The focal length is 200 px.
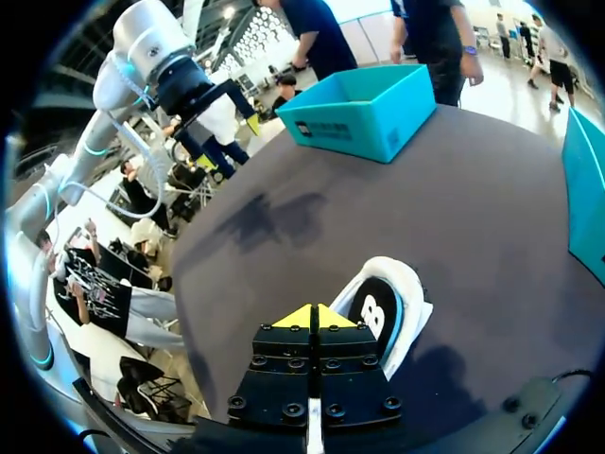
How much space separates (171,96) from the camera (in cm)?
14.4

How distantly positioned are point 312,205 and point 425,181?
9.18 inches

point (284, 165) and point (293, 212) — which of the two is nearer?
point (293, 212)

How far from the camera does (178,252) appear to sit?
655 mm

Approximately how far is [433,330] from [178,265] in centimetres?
76.2

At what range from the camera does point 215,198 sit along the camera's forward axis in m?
0.728

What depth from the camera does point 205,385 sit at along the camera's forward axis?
0.277m

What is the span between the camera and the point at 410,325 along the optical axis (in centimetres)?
14.1

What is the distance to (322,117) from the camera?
1.320ft

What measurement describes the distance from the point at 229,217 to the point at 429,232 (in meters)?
0.534

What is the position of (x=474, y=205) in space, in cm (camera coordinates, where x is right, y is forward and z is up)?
(25.5, 24.5, 4.3)

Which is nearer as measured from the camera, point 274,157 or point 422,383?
point 422,383

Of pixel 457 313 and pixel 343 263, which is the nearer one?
pixel 457 313

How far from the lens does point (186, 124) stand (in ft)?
0.741

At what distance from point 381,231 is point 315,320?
0.773 ft

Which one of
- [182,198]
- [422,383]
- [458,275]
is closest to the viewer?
[422,383]

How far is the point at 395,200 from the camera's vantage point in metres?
0.324

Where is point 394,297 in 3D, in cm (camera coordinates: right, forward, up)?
(6.4, 14.8, -5.3)

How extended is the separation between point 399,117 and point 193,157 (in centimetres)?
39.5

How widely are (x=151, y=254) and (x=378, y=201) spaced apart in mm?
4111

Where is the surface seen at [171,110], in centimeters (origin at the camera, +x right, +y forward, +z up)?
(-17.6, 16.0, 15.0)

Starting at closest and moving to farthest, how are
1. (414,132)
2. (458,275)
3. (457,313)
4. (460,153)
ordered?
1. (457,313)
2. (458,275)
3. (460,153)
4. (414,132)

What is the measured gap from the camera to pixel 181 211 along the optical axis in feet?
9.017
